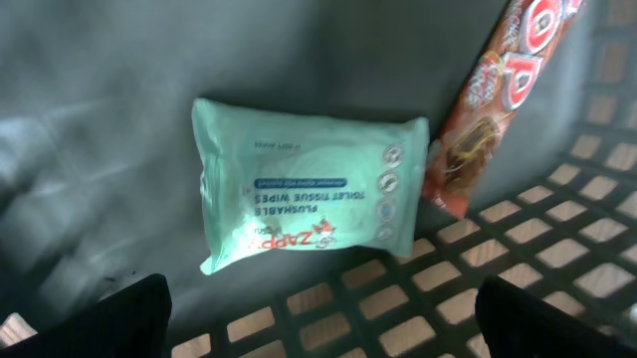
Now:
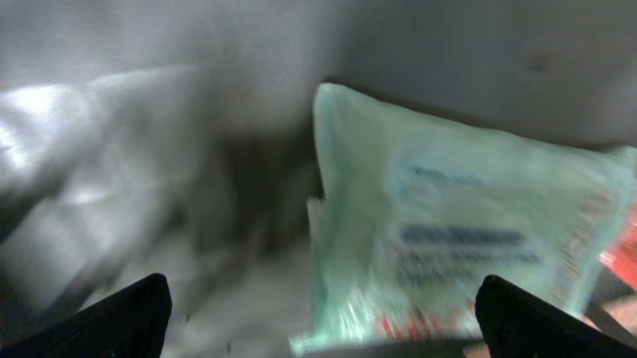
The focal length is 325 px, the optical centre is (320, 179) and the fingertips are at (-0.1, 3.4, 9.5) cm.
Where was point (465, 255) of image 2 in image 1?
[304, 196]
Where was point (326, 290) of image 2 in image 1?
[218, 231]
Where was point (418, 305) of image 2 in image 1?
[275, 228]
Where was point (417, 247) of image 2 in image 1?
[269, 192]
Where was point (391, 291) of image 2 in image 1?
[257, 223]
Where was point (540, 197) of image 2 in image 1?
[349, 154]
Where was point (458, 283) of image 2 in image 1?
[304, 215]
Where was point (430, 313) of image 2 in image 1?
[285, 233]
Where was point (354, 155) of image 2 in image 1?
[218, 138]
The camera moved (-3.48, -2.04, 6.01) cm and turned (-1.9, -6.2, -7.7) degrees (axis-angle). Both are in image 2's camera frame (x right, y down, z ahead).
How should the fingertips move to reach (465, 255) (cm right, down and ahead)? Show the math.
Same point in image 1: (304, 196)
Lens distortion: small
Corrected for the turn = (304, 196) rotated by (1.9, 6.2, 7.7) degrees = (338, 185)
Parallax in x = 338 − 465 = -127 px
Pixels from centre = 338 − 320 = 18 px
Depth = (focal length × move right − pixels from centre × move ahead) ÷ parallax = (325 × (-3.48) − 18 × 6.01) ÷ (-127) = (-1131 − 108.18) ÷ (-127) = -1239.18 ÷ (-127) = 9.8 cm
Right of the camera = (x − centre x) × depth ÷ focal length = (465 − 320) × 9.8 ÷ 325 = 4.4 cm
Down from the camera = (y − centre y) × depth ÷ focal length = (255 − 179) × 9.8 ÷ 325 = 2.3 cm
Offset = (right, down, depth) − fingertips = (4.4, 2.3, 9.8) − (-0.1, 3.4, 9.5) = (4.5, -1.1, 0.3) cm
If I closed now, would that point be between the fingertips? maybe
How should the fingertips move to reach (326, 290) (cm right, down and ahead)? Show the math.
Same point in image 1: (218, 231)
Lens distortion: small
Corrected for the turn = (218, 231) rotated by (1.9, 6.2, 7.7) degrees = (251, 207)
Parallax in y = 207 − 290 = -83 px
Pixels from centre = 207 − 179 = 28 px
Depth = (focal length × move down − pixels from centre × move ahead) ÷ parallax = (325 × (-2.04) − 28 × 6.01) ÷ (-83) = (-663 − 168.28) ÷ (-83) = -831.28 ÷ (-83) = 10.0 cm
Right of the camera = (x − centre x) × depth ÷ focal length = (326 − 320) × 10.0 ÷ 325 = 0.2 cm
Down from the camera = (y − centre y) × depth ÷ focal length = (290 − 179) × 10.0 ÷ 325 = 3.4 cm
Offset = (right, down, depth) − fingertips = (0.2, 3.4, 10.0) − (-0.1, 3.4, 9.5) = (0.3, 0.0, 0.5) cm
If I closed now, would that point be between the fingertips? yes
